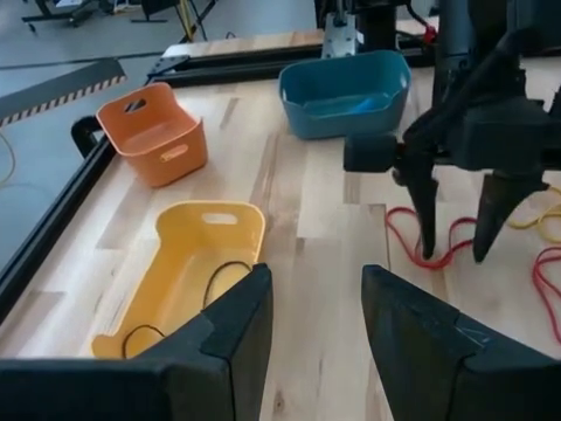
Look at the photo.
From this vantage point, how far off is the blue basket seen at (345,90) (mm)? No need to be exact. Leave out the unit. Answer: 515
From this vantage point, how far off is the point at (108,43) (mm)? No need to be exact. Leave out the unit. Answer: 3324
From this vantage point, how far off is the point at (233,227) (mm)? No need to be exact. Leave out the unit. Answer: 349
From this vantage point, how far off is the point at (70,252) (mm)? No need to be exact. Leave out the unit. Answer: 408
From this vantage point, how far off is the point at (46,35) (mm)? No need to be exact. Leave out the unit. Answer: 3708
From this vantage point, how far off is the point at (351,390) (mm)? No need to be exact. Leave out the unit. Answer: 267
